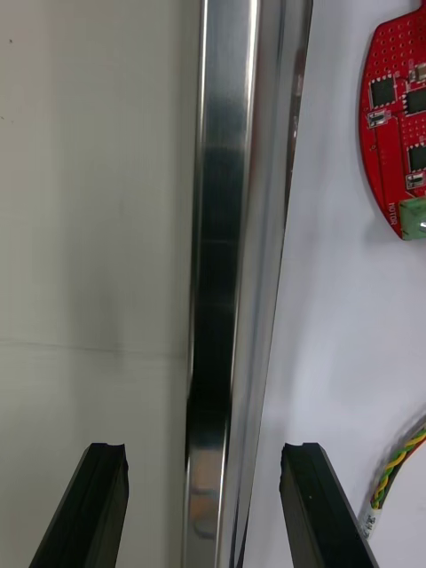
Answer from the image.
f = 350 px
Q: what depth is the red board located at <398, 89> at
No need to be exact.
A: 85 mm
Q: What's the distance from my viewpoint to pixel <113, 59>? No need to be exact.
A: 93 mm
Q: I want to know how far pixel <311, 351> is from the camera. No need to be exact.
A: 111 mm
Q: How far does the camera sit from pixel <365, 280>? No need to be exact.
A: 103 mm
